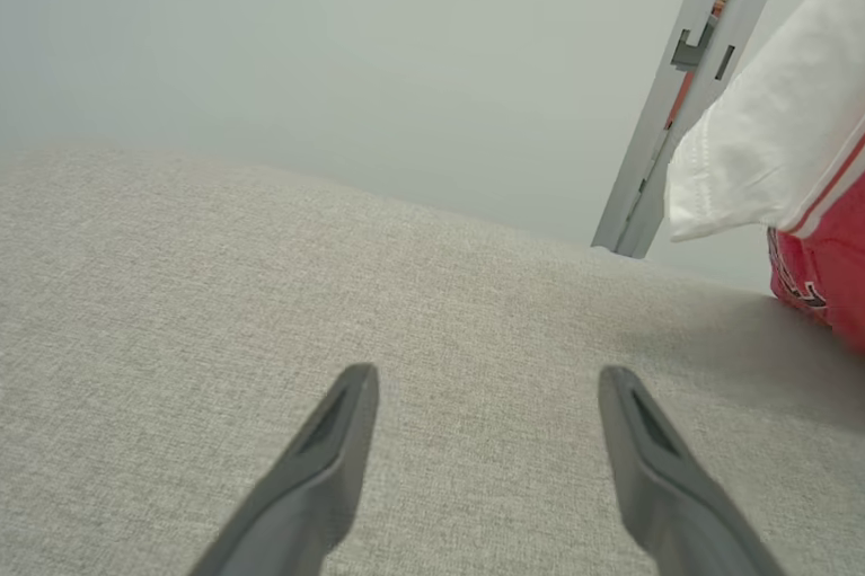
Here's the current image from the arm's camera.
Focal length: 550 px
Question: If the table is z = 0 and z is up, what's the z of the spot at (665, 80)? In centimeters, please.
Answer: 6.2 centimeters.

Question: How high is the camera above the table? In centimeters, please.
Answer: 16.7 centimeters.

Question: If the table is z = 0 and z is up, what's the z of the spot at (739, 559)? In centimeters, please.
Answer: 11.4 centimeters.

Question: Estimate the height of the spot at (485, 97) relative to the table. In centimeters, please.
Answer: 0.0 centimeters.

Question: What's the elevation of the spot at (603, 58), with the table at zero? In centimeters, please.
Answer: 6.8 centimeters.

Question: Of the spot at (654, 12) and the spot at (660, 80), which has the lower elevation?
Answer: The spot at (660, 80).

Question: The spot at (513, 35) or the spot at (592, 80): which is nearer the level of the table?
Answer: The spot at (592, 80).

